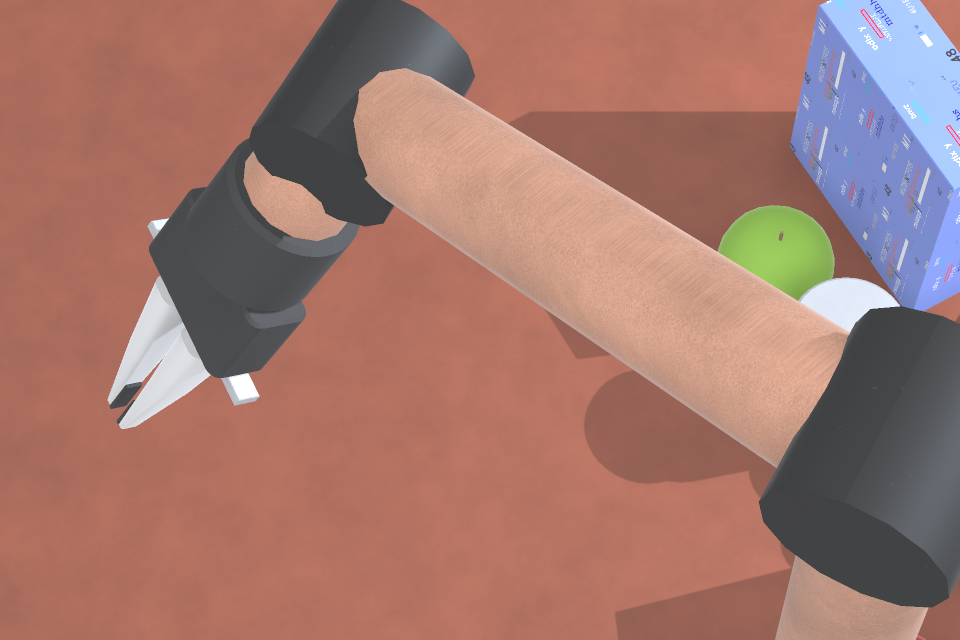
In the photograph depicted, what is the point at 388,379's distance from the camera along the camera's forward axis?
71.42 inches

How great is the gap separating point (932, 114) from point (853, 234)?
0.195 meters

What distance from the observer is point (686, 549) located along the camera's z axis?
1.757 metres

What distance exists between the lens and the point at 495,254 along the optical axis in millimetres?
1086

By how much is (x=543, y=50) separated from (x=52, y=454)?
18.80 inches

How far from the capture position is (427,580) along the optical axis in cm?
175.0

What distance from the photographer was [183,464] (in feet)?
5.866

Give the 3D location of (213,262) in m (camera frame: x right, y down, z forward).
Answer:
(-0.131, -0.028, 1.257)

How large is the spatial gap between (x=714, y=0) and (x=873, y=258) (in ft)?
0.814

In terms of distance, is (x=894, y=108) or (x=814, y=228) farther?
(x=814, y=228)

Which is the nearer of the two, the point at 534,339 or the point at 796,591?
the point at 796,591

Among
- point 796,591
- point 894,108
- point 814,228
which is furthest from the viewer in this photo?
point 814,228

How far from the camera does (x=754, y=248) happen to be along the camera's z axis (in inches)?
69.81

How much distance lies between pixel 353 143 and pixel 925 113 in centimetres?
62.6

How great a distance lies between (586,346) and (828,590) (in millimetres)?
822

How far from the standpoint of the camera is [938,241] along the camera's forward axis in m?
1.722

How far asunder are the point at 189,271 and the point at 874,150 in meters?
0.613

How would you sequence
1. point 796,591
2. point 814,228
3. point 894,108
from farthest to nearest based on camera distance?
point 814,228, point 894,108, point 796,591

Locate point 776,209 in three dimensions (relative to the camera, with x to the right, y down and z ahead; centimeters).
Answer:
(20.8, -7.8, 179.1)

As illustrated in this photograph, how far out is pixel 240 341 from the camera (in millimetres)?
1282

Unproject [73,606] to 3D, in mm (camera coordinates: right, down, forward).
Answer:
(-278, 196, 1744)

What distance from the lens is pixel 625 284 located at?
101.9 cm
